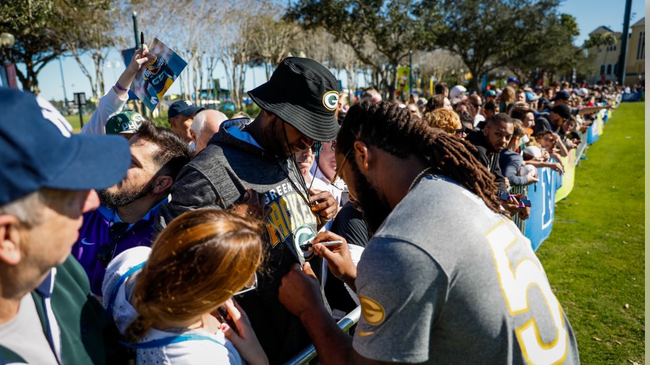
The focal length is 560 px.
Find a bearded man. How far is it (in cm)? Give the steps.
Location: (131, 200)
Edge pixels: (90, 289), (171, 131)
Apparent span = sqrt((171 - 90)^2 + (289 - 131)^2) = 178 px
True span: about 55.3 cm
Depth = focal length * true span / apparent span = 560 * 55.3 / 178 = 174.0 cm
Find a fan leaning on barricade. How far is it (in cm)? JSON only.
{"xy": [277, 183], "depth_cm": 173.0}
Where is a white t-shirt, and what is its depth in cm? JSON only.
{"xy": [182, 363], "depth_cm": 108.7}
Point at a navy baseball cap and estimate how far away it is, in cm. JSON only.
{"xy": [30, 149], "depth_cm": 80.2}
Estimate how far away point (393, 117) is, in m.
1.440
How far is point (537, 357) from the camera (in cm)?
121.7
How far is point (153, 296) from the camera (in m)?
1.066
